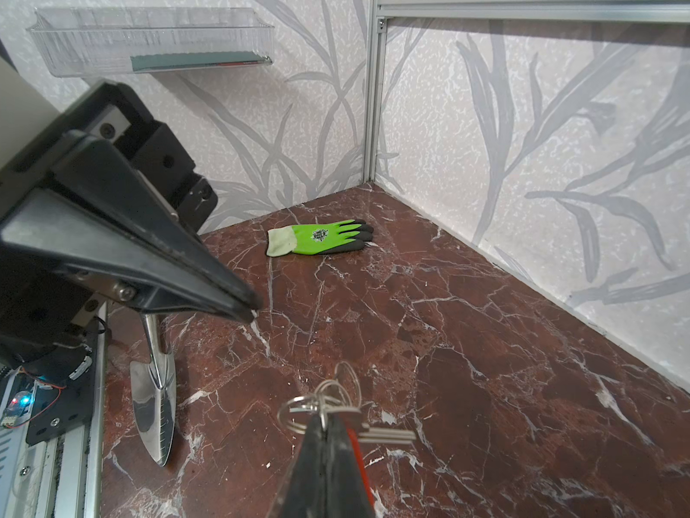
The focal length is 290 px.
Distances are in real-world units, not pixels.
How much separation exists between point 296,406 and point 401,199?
0.589 m

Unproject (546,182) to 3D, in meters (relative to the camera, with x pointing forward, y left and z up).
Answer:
(0.536, -0.347, 0.124)

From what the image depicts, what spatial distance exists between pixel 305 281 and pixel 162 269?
484mm

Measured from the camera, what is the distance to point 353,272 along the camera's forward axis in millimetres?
593

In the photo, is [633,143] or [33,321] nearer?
[33,321]

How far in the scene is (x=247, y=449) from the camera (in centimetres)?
35.2

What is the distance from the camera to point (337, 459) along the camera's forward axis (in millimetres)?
71

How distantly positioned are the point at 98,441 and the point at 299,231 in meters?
0.476

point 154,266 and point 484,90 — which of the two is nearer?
point 154,266

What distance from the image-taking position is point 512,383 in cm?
42.9

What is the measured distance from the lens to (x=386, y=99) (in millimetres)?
784

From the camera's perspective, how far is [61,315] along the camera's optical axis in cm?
11.5

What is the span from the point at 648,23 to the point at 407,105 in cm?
41.7

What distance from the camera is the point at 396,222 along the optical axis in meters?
0.731

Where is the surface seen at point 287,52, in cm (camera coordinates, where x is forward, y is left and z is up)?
(65.3, 13.3, 43.6)

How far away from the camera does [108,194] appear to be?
0.093 metres

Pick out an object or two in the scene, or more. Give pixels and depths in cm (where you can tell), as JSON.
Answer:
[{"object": "keys", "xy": [389, 434], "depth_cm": 36.6}, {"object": "trowel", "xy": [156, 404], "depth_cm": 36.9}, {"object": "red tag", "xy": [355, 447]}]
